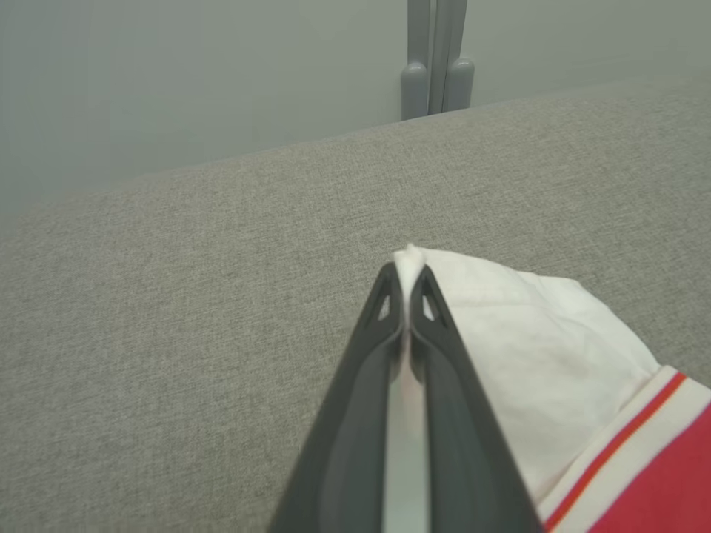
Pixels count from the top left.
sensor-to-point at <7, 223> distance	24.4 cm
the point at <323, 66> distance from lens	47.7 cm
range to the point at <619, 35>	49.3 cm
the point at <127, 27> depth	39.8 cm
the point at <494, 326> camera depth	11.5 cm
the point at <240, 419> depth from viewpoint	15.2 cm
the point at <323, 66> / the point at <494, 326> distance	47.0 cm
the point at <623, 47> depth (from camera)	51.1 cm
